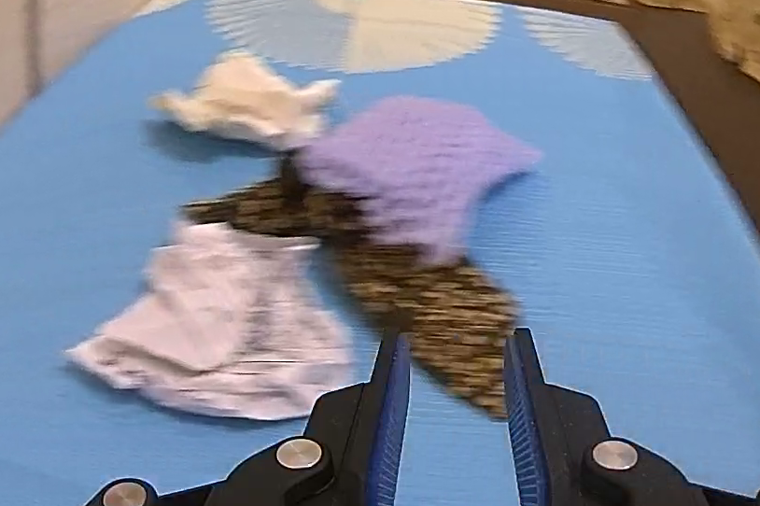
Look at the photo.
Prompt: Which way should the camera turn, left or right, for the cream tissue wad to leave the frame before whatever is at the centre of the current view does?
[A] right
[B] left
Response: [A]

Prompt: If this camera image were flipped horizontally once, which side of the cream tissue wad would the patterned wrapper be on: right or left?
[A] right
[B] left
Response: [B]

